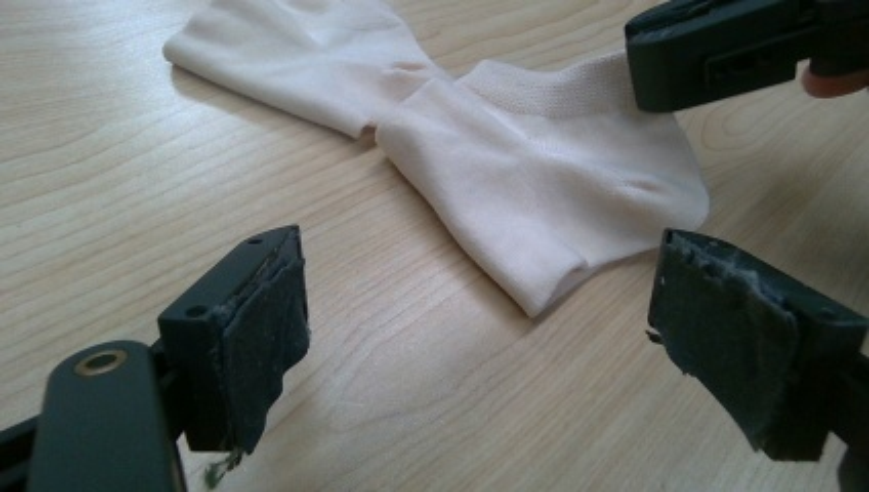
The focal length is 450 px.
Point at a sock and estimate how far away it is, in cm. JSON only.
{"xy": [554, 173], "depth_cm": 15.3}
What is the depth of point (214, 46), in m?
0.168
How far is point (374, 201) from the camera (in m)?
0.153
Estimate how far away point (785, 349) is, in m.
0.062
